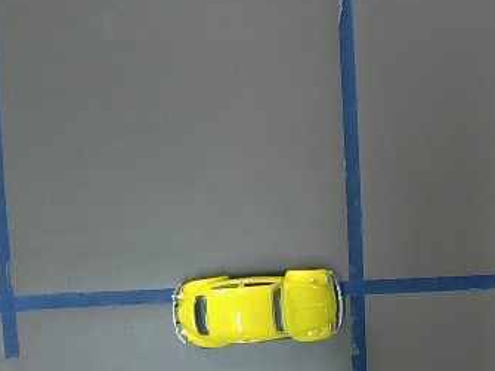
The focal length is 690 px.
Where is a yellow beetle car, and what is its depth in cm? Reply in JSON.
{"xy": [222, 312], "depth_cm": 43.9}
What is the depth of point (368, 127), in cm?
46.7
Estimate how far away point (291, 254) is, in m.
0.474
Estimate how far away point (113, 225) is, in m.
0.471
